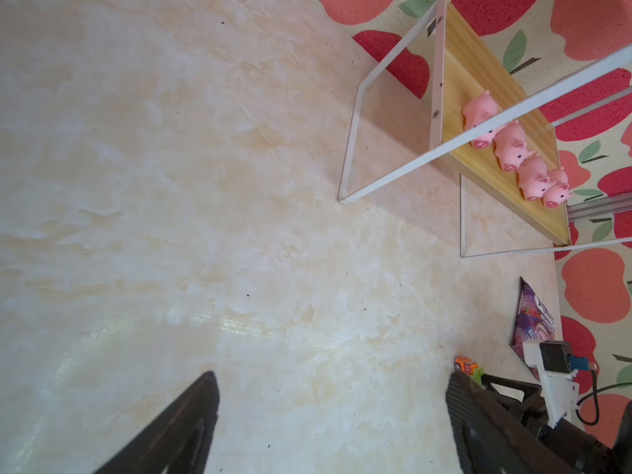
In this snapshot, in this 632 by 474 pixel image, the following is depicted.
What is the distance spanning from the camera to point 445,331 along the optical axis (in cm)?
42.8

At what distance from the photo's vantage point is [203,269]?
0.270m

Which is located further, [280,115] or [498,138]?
[280,115]

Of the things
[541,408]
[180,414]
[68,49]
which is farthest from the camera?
[541,408]

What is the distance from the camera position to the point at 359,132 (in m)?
0.414

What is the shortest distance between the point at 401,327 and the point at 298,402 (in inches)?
6.88

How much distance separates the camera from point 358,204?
0.385 meters

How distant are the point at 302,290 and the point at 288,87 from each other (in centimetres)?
25.5

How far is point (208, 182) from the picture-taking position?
28.8 cm

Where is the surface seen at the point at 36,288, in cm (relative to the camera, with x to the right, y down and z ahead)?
(-20.7, 3.6, 21.4)

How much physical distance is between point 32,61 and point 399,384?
0.495 meters

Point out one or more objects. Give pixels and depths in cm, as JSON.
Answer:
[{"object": "purple candy bag", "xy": [534, 320], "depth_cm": 52.8}]

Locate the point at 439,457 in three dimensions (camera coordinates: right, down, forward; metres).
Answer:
(0.176, 0.294, 0.372)

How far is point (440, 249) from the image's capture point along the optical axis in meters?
0.461

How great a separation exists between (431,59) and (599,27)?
242 millimetres

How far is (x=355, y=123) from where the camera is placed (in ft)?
1.341

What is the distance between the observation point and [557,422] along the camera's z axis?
1.013ft

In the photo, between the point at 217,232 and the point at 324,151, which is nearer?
the point at 217,232
